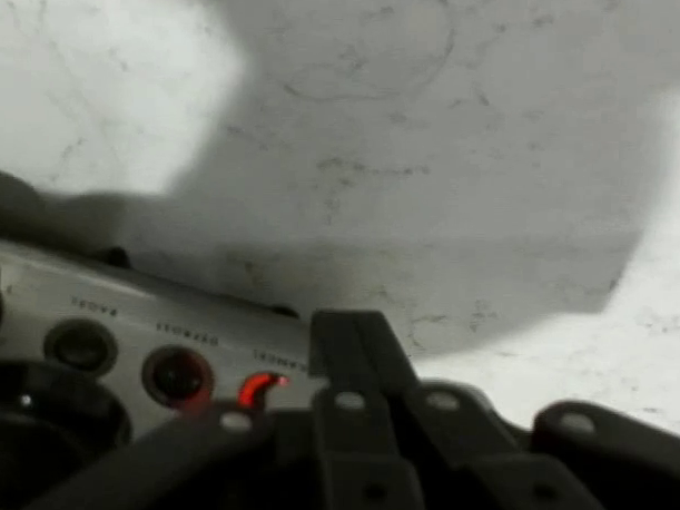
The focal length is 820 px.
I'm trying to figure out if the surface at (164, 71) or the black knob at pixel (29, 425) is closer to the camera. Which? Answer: black knob at pixel (29, 425)
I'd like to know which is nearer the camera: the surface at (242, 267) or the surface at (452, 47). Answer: surface at (452, 47)
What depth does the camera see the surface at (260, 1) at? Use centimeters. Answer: 16.4
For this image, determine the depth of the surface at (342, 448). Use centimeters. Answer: 11.3
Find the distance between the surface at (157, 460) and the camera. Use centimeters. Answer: 10.7
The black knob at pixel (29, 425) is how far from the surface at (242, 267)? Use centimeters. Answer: 9.7
